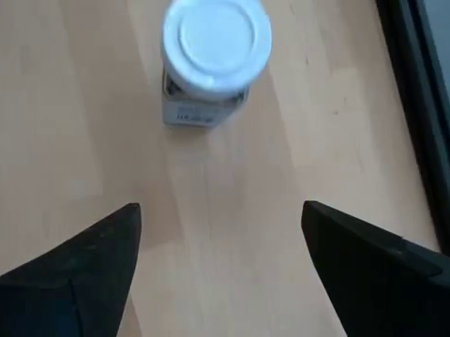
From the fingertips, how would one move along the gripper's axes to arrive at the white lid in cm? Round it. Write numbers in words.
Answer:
Left: zero centimetres; up: six centimetres; forward: three centimetres
